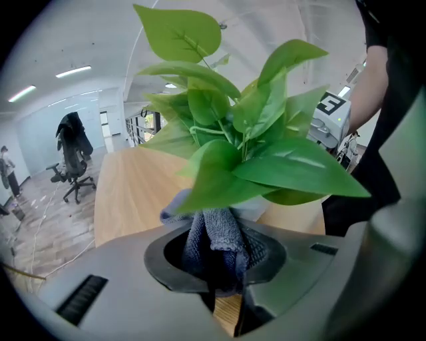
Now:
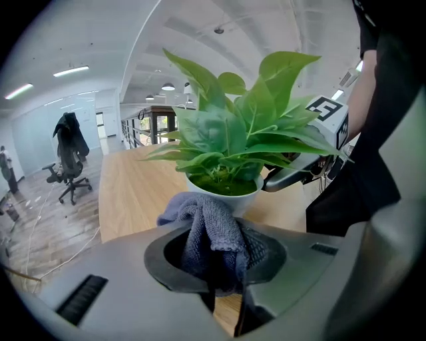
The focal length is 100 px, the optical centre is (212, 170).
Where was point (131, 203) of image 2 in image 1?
[129, 207]
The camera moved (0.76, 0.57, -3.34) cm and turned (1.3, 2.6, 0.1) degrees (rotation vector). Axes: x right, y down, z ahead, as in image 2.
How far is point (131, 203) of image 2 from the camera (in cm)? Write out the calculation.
In image 1: (129, 207)
Lens distortion: too large to triangulate
Depth by eye ≈ 19.4 cm
